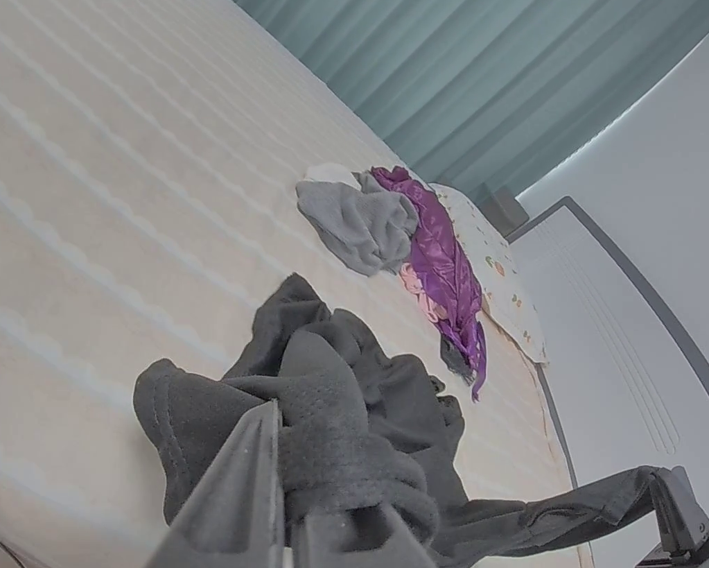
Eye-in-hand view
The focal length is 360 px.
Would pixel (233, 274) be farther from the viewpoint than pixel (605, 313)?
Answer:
nope
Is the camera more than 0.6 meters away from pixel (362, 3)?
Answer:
yep
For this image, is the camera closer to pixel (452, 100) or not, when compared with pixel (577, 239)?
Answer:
nope
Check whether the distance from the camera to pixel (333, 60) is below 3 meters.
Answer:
yep
